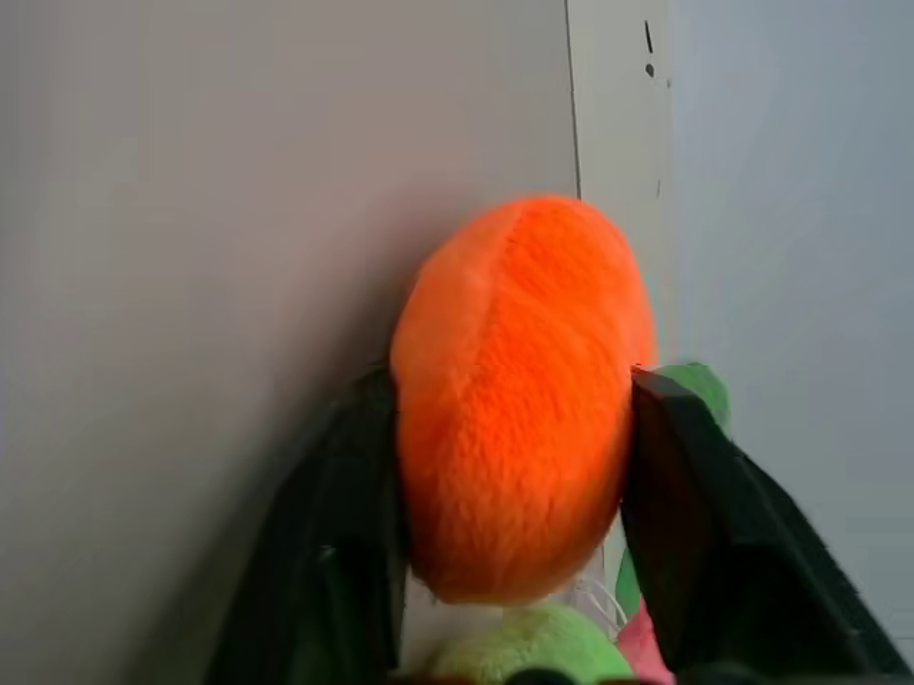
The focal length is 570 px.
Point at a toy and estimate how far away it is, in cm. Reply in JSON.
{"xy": [514, 401], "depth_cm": 7.2}
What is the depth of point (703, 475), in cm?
6.7
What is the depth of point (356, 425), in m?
0.073
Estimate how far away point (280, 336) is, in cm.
8.4
